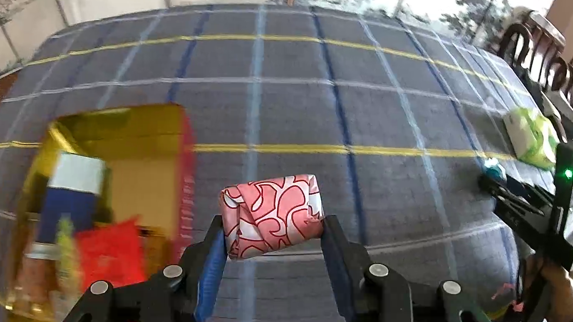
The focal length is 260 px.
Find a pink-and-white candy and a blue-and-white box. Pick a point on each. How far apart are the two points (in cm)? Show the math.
Pink-and-white candy: pixel (273, 217), depth ~ 10.9 cm
Blue-and-white box: pixel (73, 195), depth ~ 18.1 cm
Offset in the image plane ~ 18.8 cm
Depth offset = 18.1 - 10.9 = 7.2 cm
Distance = sqrt(offset in the image plane**2 + depth offset**2) = sqrt(18.8**2 + 7.2**2) = 20.1 cm
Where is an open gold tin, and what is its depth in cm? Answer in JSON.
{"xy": [140, 127], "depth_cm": 24.3}
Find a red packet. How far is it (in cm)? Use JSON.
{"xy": [111, 257], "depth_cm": 14.3}
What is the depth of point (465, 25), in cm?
89.5
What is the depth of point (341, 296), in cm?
7.3
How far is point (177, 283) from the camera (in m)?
0.07
